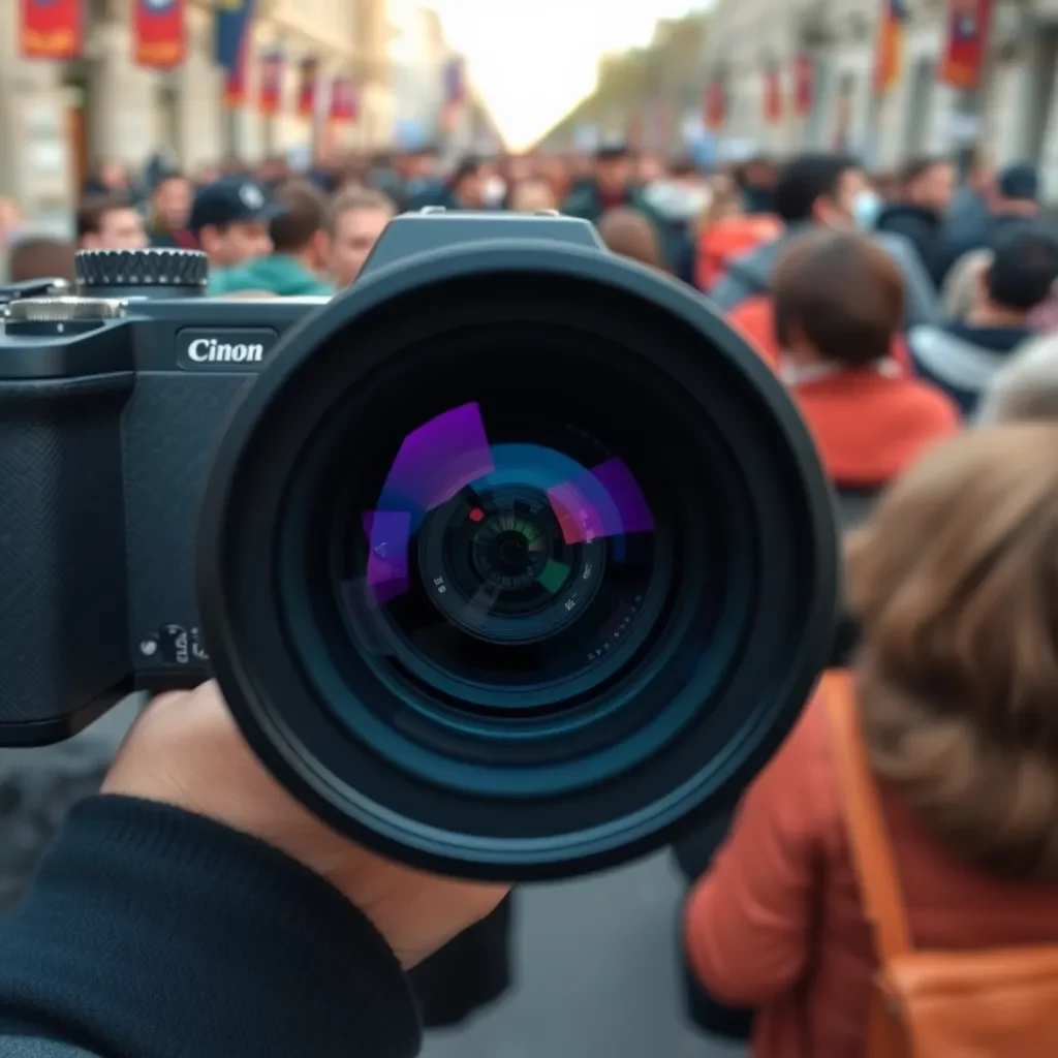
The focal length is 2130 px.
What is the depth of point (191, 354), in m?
2.498
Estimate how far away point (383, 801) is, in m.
2.308
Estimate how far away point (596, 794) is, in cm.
233.6
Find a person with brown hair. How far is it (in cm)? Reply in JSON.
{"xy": [852, 358], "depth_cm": 392.4}
